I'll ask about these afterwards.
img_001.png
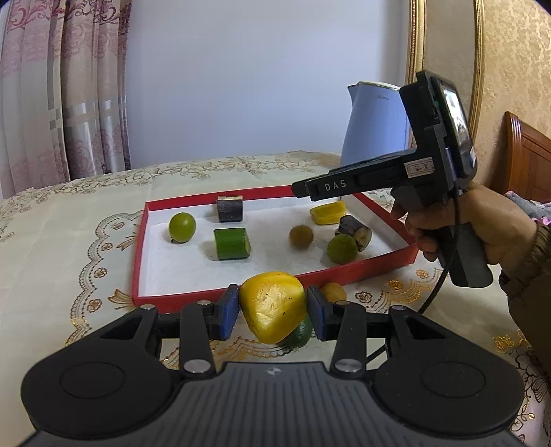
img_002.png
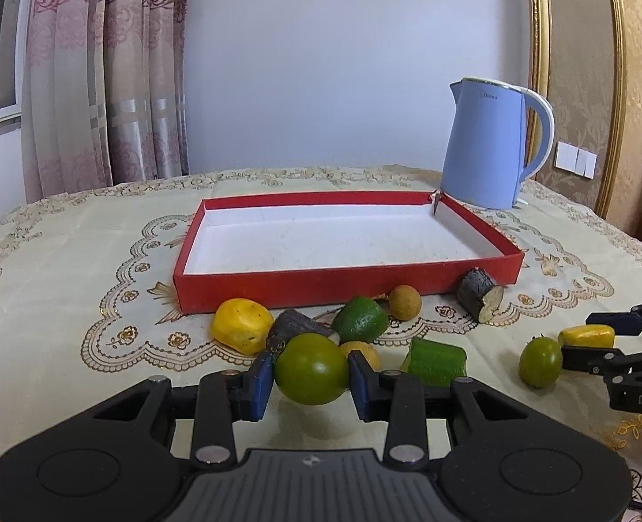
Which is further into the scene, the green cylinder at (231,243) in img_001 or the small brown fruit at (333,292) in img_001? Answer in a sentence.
Of the green cylinder at (231,243) in img_001 and the small brown fruit at (333,292) in img_001, the one sitting further away is the green cylinder.

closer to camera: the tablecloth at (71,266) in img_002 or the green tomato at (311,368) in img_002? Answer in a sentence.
Out of the tablecloth at (71,266) in img_002 and the green tomato at (311,368) in img_002, closest to the camera is the green tomato.

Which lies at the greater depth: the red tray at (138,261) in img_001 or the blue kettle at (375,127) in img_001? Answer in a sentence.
In terms of distance to the camera, between the red tray at (138,261) in img_001 and the blue kettle at (375,127) in img_001 the larger belongs to the blue kettle.

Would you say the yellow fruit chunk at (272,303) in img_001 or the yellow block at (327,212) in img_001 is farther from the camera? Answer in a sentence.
Of the pair the yellow fruit chunk at (272,303) in img_001 and the yellow block at (327,212) in img_001, the one farther out is the yellow block.

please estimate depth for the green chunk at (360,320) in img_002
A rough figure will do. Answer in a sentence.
The camera sees the green chunk at (360,320) in img_002 at a depth of 210 millimeters.

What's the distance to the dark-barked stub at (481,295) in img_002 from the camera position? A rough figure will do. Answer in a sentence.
Relative to the camera, the dark-barked stub at (481,295) in img_002 sits at a depth of 240 millimeters.

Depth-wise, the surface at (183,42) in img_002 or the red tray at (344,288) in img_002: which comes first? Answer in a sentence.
Of the surface at (183,42) in img_002 and the red tray at (344,288) in img_002, the shallower in depth is the red tray at (344,288) in img_002.

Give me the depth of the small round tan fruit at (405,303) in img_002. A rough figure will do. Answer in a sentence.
The estimated depth of the small round tan fruit at (405,303) in img_002 from the camera is 240 millimeters.

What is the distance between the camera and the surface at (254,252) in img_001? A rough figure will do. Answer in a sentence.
The surface at (254,252) in img_001 has a depth from the camera of 295 millimeters.

